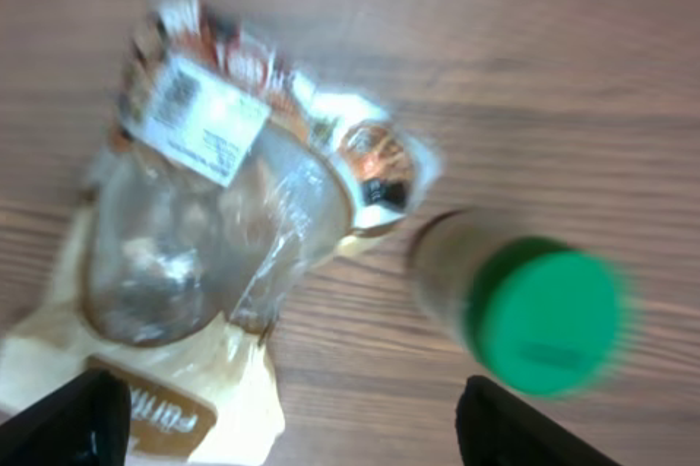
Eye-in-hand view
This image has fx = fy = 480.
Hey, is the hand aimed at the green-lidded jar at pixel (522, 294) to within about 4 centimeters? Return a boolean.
false

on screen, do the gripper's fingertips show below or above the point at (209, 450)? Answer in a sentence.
The gripper's fingertips appear above the point at (209, 450) in the picture.

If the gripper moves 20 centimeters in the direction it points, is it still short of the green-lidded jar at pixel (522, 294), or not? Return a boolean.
false

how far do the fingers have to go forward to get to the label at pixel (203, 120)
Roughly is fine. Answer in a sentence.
The approach-axis offset between the TCP and the label at pixel (203, 120) is 13 centimeters.

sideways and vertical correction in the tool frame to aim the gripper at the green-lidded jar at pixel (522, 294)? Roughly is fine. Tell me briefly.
It's 10 centimeters right and 4 centimeters down.

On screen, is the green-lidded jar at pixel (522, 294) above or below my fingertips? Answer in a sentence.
In the picture, the green-lidded jar at pixel (522, 294) is above the fingertips.

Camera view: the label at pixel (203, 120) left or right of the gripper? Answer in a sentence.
To bring the tool in line with the label at pixel (203, 120), nudge it left.

